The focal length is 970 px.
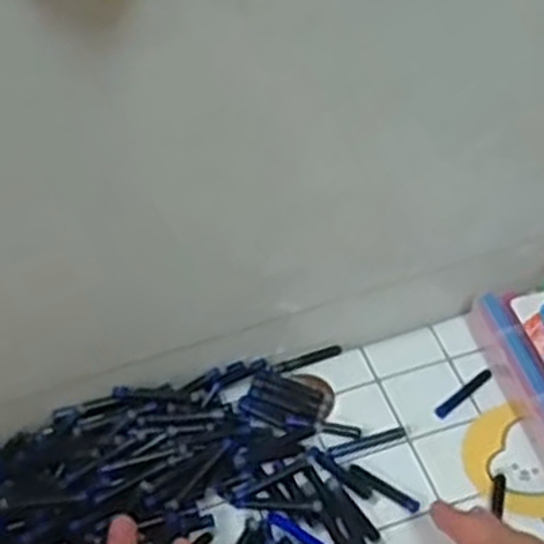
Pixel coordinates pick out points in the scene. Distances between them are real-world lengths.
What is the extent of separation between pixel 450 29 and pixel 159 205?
0.179 metres

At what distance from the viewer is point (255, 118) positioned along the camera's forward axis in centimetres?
49.5

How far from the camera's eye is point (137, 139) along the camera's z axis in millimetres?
478

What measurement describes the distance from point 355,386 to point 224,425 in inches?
3.45

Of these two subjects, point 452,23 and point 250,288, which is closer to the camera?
point 452,23

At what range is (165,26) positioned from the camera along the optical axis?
0.441 m

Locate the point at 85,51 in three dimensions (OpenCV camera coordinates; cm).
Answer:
(-8.3, -9.8, 44.0)

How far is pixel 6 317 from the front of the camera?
55.2cm

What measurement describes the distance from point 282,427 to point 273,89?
0.686 ft

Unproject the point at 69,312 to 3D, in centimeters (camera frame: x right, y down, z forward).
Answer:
(-11.5, 2.3, 55.2)

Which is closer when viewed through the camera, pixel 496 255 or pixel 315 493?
pixel 315 493

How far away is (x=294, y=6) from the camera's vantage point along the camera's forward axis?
457mm

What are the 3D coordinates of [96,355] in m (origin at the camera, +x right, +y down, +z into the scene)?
(-0.103, 0.050, 0.572)

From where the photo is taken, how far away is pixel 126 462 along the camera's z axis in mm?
547

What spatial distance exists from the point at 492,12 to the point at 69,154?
0.232 metres

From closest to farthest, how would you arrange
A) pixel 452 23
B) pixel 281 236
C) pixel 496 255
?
pixel 452 23 < pixel 281 236 < pixel 496 255

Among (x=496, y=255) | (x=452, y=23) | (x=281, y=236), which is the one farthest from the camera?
(x=496, y=255)

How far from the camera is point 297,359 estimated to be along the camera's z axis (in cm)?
62.6

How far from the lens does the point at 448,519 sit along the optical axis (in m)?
0.486

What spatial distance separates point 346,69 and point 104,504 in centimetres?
26.9

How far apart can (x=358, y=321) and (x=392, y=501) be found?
0.127 metres

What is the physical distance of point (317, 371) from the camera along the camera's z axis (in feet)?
2.029

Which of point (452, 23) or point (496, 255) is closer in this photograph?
point (452, 23)
